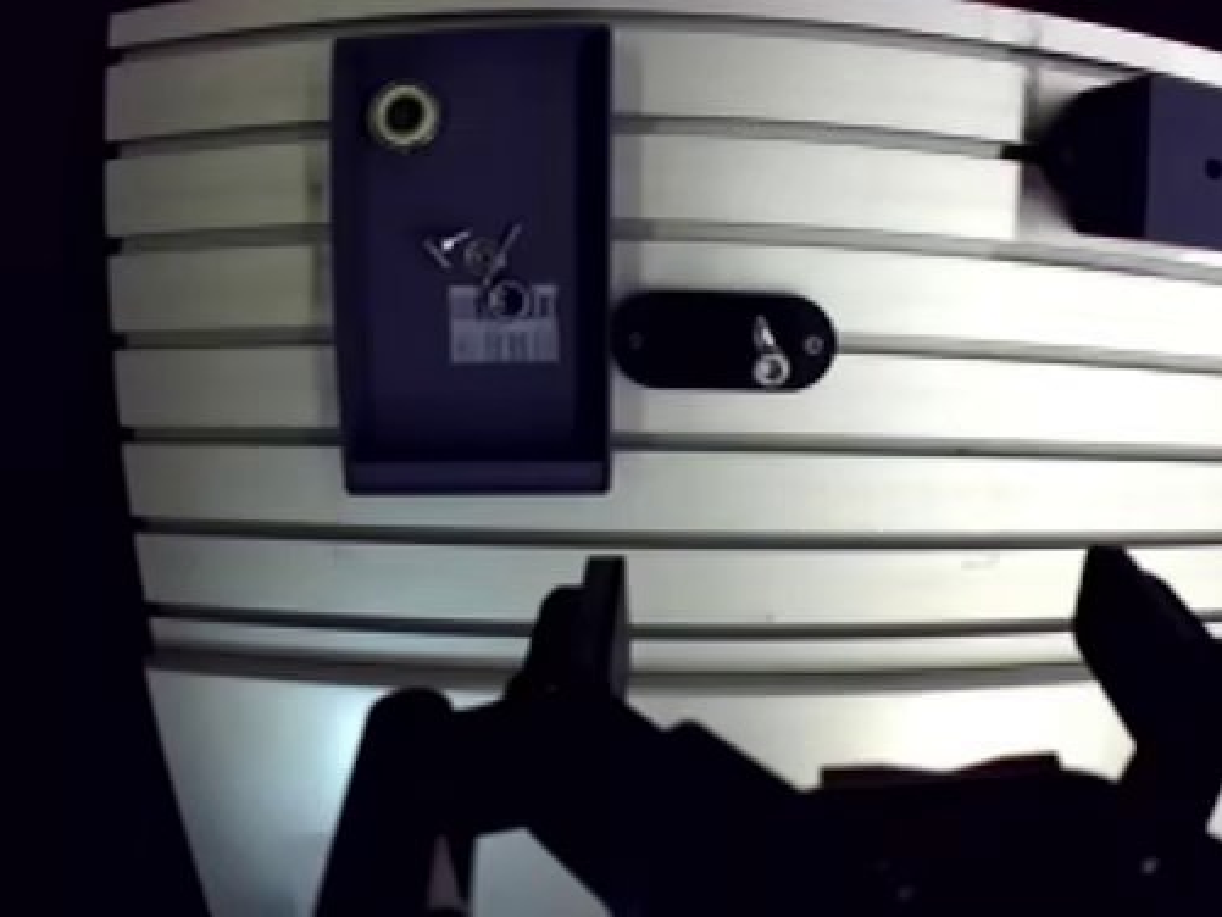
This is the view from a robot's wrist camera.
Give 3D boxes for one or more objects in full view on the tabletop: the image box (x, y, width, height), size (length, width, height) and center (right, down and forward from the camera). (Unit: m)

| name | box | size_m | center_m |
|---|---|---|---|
| black oval plate | [612, 290, 225, 103] | [0.102, 0.043, 0.019] | [0.052, -0.055, 0.430] |
| dark blue tray | [332, 27, 278, 466] | [0.212, 0.128, 0.030] | [-0.066, -0.092, 0.417] |

